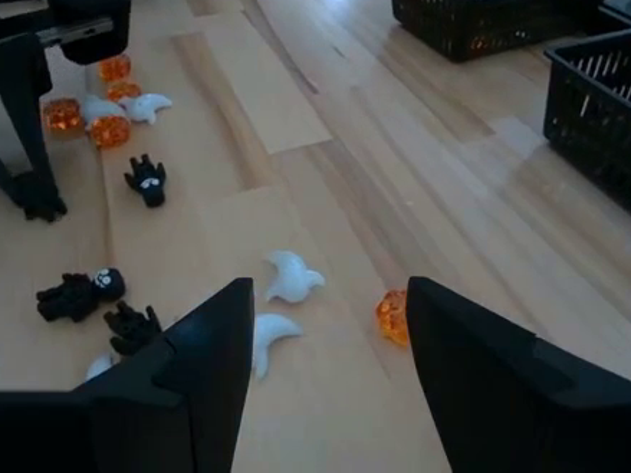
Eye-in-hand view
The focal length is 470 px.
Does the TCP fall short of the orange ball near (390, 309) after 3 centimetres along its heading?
yep

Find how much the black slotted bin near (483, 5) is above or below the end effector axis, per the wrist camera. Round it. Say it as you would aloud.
up: eight centimetres

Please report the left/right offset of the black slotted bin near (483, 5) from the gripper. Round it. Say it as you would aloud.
right: twelve centimetres

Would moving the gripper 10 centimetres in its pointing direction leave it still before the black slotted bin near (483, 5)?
yep

